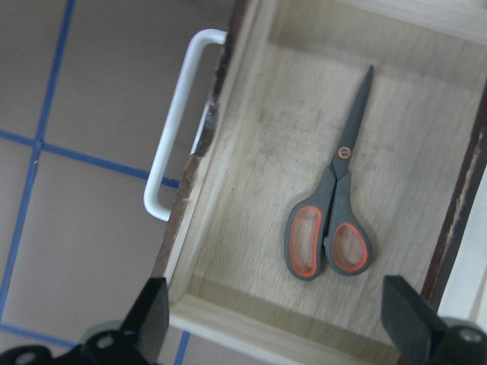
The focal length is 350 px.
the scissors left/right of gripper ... right
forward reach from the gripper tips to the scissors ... 14.9 cm
